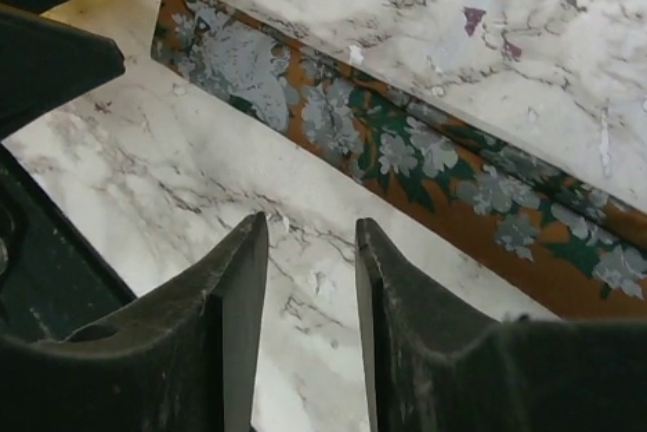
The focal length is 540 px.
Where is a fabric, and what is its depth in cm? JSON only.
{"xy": [589, 255], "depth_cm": 15.6}
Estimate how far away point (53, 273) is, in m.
0.328
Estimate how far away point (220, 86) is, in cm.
21.5
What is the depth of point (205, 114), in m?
0.249
